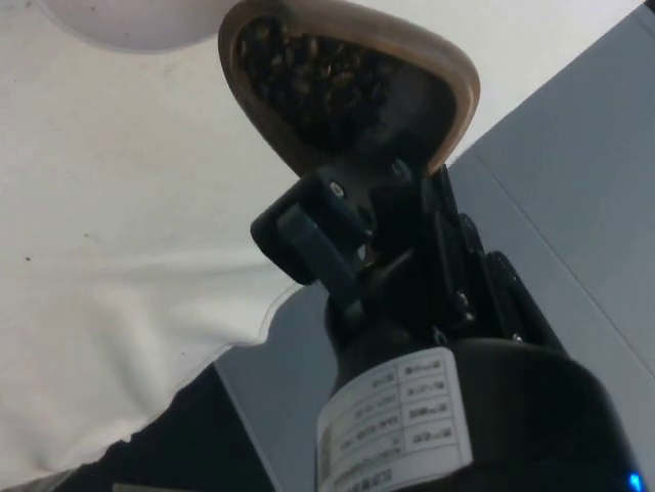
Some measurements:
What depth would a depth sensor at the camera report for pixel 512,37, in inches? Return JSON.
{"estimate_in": 21.6}

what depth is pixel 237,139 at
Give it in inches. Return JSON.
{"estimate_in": 18.4}

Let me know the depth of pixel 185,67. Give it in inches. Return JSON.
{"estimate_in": 15.1}

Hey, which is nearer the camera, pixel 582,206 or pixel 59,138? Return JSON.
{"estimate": "pixel 59,138"}

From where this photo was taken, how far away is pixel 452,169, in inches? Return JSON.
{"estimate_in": 54.6}

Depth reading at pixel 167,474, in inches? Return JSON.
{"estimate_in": 60.2}

